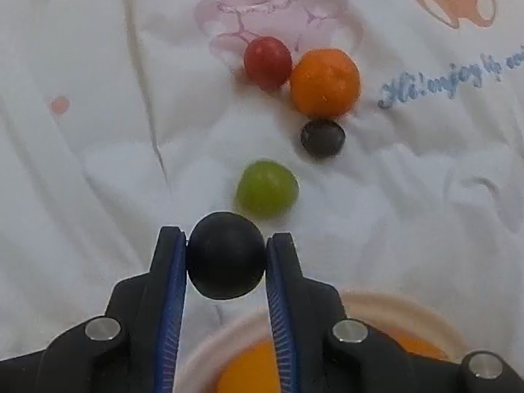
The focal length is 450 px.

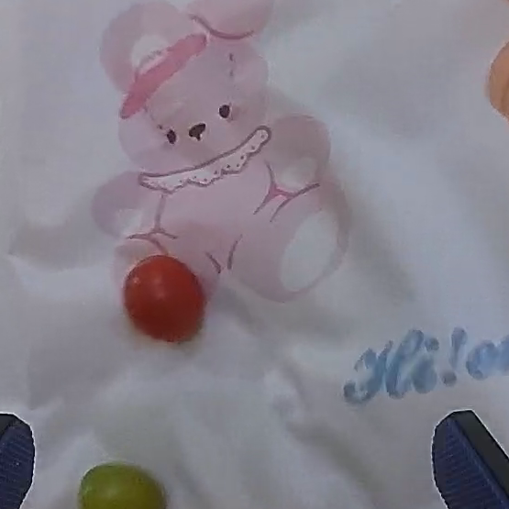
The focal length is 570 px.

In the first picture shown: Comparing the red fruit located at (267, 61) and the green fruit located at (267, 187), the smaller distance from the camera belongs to the green fruit.
